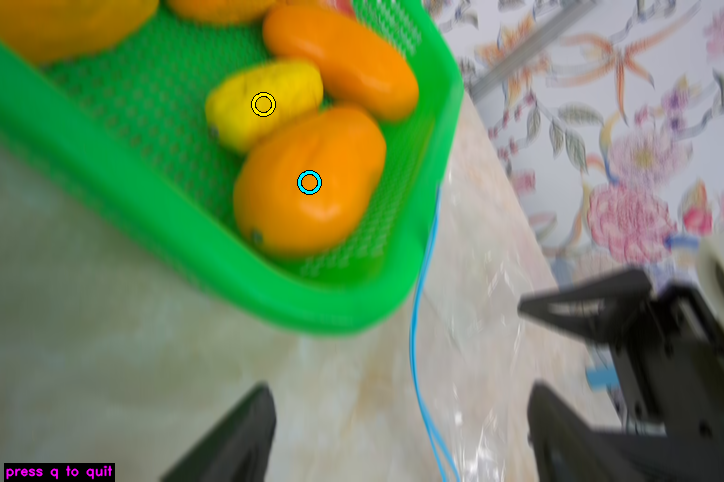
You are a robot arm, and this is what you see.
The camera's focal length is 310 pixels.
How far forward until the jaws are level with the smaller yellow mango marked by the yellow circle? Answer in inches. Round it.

5 in

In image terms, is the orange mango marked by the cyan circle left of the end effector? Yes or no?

yes

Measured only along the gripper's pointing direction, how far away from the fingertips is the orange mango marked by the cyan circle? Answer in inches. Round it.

4 in

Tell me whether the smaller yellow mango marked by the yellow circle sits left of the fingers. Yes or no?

yes

